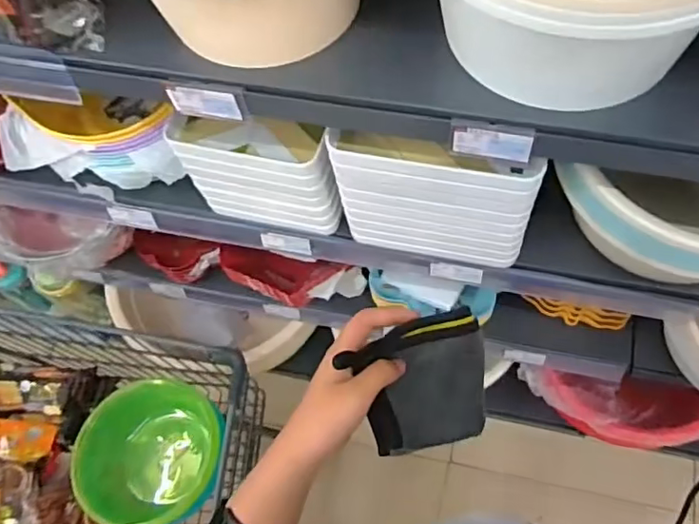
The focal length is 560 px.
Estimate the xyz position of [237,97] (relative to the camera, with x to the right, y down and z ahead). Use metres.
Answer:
(-0.108, -0.162, 0.588)

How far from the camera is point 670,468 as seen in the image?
1262mm

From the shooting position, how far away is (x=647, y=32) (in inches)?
15.59

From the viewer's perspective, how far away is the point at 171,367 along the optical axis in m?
0.969

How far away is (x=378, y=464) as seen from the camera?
1453 mm

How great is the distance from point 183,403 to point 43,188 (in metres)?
0.442

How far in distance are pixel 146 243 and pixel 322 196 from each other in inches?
20.77

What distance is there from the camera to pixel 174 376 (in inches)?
39.48

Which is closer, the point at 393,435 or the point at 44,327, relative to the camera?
the point at 393,435

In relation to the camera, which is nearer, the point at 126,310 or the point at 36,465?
the point at 36,465

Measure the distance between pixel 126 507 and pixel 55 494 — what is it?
0.436 ft

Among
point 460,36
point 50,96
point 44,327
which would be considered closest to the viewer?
point 460,36

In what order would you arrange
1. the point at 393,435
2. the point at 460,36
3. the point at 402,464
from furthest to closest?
the point at 402,464, the point at 460,36, the point at 393,435

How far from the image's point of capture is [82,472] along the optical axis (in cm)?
95.8

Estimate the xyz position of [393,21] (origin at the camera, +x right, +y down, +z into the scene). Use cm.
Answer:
(4.9, -24.9, 60.3)

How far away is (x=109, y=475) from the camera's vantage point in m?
0.980

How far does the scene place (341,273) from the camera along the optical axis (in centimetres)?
101.5

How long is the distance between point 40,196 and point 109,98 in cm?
28.9

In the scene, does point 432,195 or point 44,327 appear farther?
point 44,327

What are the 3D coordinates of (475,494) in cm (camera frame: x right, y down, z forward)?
(32.5, 59.5, 137.9)

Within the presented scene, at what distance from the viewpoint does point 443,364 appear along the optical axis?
0.419 meters

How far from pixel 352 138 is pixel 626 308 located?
0.556m

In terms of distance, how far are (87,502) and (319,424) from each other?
2.471 ft
